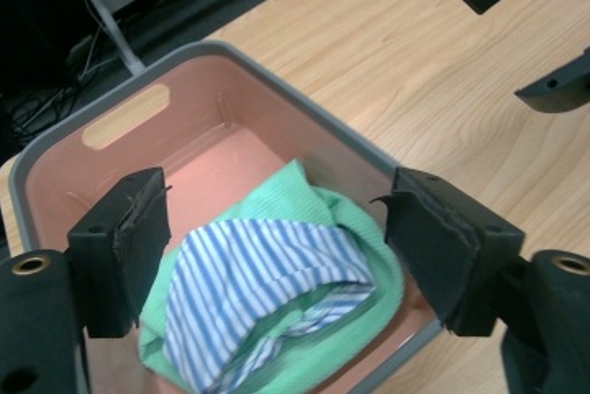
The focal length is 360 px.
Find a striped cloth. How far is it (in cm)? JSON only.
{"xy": [253, 261], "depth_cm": 23.9}
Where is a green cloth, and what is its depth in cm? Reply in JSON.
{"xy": [284, 199], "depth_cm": 26.2}
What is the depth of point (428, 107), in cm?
31.2
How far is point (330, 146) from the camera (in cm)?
23.0
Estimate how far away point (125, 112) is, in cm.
29.8
